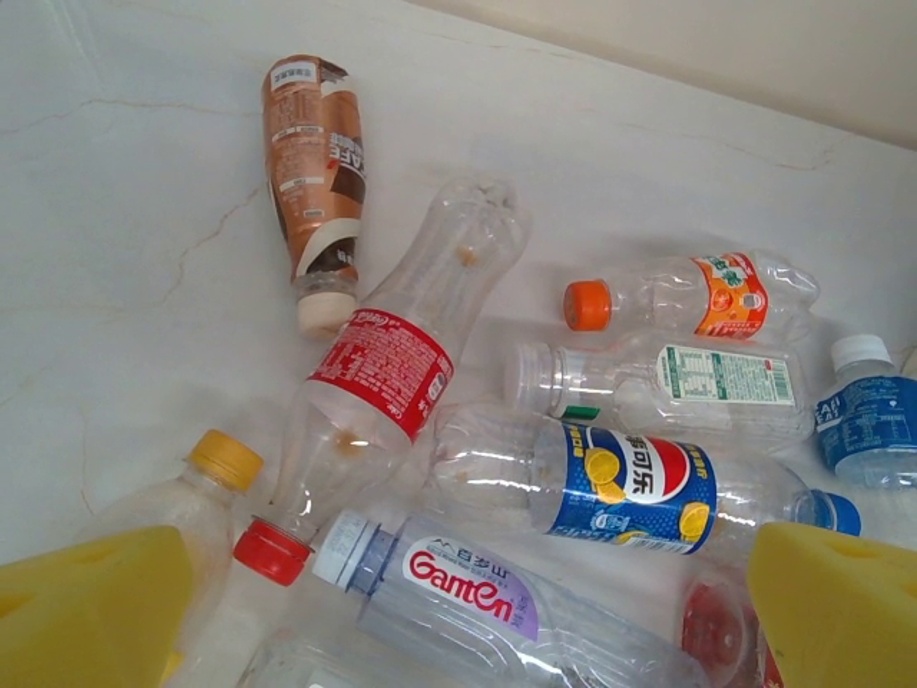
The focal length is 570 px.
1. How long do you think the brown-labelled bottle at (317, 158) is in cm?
16.7
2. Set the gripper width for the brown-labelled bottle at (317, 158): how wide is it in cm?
5.0
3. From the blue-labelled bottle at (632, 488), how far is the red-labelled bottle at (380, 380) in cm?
12.7
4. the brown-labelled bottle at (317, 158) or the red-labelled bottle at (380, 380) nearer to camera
red-labelled bottle
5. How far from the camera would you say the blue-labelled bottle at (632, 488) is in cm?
26.2
